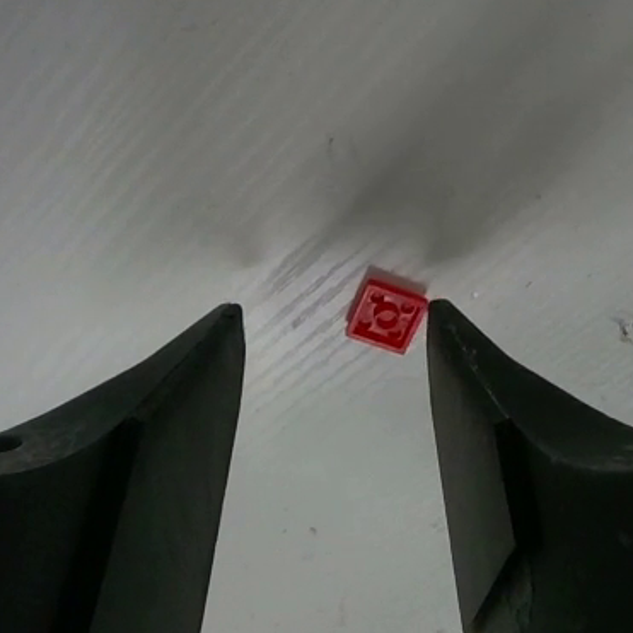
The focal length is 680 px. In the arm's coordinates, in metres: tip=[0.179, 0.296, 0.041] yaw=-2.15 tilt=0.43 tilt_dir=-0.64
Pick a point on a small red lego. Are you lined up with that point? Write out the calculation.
Small red lego: at (386, 311)
Going straight down, the gripper lands at: (335, 277)
Gap right in the image ≈ 0.013 m
Gap up in the image ≈ -0.008 m
Image right, in the arm's axes = (cos(yaw), sin(yaw)) = (cos(-2.15), sin(-2.15)) = (-0.547, -0.837)
Image up, in the arm's axes = (-sin(yaw), cos(yaw)) = (0.837, -0.547)
Move = gap right × image right + gap up × image up = 0.013 × (-0.547, -0.837) + (-0.008) × (0.837, -0.547) = (-0.014, -0.007) m
Target = tip + move = (0.179, 0.296) + (-0.014, -0.007) = (0.165, 0.289) m
Distance to move = √((-0.014)² + (-0.007)²) = 0.016 m
Lined up (within 0.02 m)? 0.016 < 0.02, so yes
